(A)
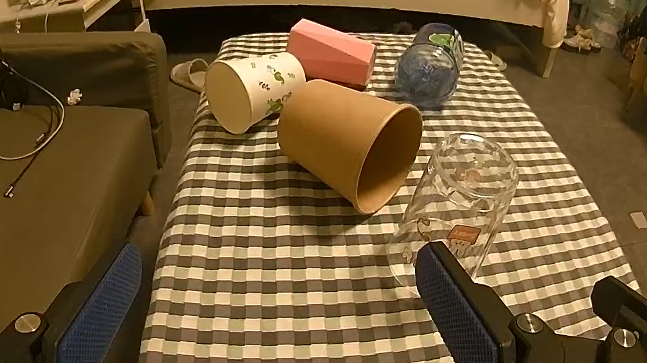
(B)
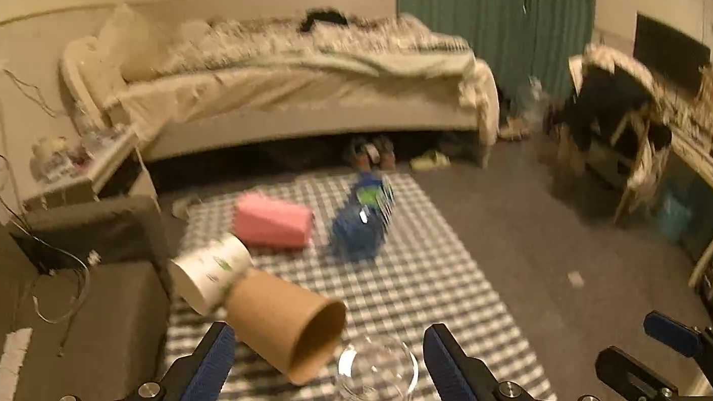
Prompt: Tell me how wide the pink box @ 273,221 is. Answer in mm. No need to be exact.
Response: 68 millimeters

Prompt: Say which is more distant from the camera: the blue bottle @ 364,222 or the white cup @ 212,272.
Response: the blue bottle

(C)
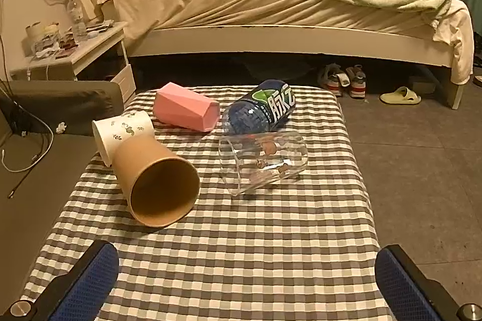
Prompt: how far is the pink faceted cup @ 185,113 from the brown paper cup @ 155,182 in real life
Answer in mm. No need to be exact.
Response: 126 millimeters

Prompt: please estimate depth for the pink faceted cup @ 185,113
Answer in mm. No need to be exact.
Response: 468 millimeters

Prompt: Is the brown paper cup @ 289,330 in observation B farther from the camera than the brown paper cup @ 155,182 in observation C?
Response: nope

